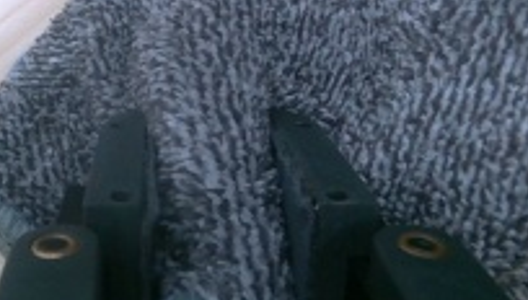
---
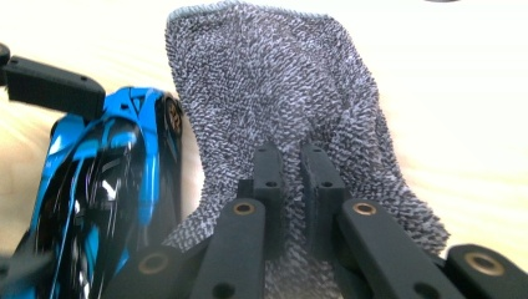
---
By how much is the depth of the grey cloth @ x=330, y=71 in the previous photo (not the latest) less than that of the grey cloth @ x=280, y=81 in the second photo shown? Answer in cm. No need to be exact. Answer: 2 centimetres
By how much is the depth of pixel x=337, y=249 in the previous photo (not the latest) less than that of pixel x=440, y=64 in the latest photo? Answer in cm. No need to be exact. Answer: 10 centimetres
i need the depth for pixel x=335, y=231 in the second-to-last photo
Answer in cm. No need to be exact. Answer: about 7 centimetres
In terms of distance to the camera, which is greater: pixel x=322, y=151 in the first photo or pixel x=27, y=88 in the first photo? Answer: pixel x=27, y=88 in the first photo
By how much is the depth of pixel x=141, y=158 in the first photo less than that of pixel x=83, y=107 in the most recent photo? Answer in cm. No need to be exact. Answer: 6 centimetres
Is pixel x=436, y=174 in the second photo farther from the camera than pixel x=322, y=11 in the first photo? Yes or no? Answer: yes
